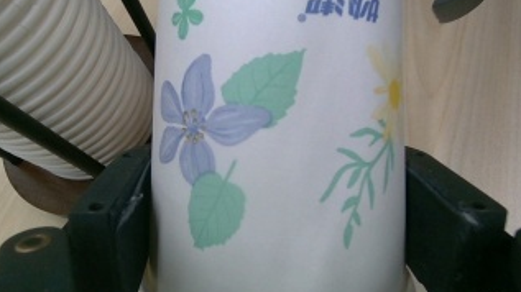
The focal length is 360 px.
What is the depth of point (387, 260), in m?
0.061
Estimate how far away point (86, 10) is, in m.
0.125
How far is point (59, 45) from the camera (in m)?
0.115
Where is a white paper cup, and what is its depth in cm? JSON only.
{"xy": [273, 112], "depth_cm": 5.5}
